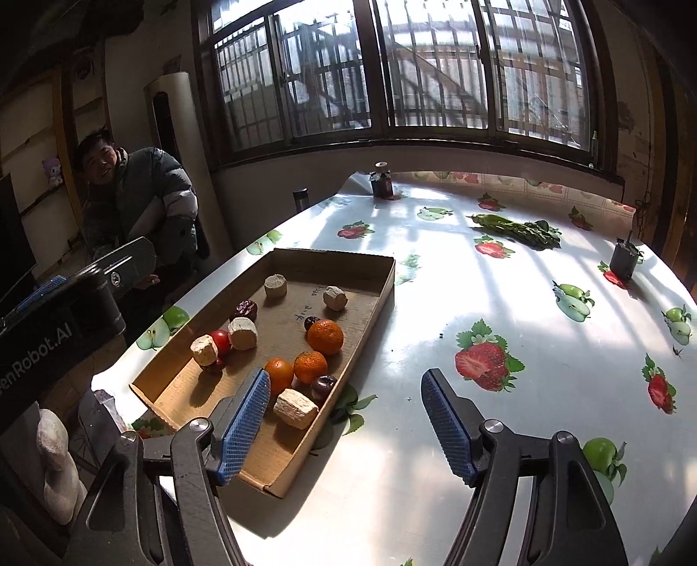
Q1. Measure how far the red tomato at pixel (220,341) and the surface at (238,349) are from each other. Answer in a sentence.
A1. Measured point to point, the red tomato at pixel (220,341) and the surface at (238,349) are 0.023 meters apart.

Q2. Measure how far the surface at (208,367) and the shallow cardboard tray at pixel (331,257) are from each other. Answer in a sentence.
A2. Measured point to point, the surface at (208,367) and the shallow cardboard tray at pixel (331,257) are 0.222 meters apart.

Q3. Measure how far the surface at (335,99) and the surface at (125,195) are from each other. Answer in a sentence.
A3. Measured point to point, the surface at (335,99) and the surface at (125,195) are 1.263 meters apart.

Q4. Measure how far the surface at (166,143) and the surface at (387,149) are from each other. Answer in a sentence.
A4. Measured point to point, the surface at (166,143) and the surface at (387,149) are 1.474 meters apart.

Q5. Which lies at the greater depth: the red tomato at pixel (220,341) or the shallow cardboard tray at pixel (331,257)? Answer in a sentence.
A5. As for the red tomato at pixel (220,341) and the shallow cardboard tray at pixel (331,257), the farther away is the shallow cardboard tray.

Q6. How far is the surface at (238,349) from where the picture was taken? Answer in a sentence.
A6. From where the picture was taken, the surface at (238,349) is about 0.275 meters away.

